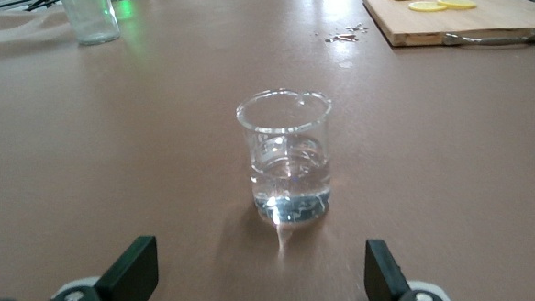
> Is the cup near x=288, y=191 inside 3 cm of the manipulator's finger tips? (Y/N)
N
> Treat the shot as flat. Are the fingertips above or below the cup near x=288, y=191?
below
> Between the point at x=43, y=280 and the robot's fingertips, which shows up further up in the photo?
the robot's fingertips
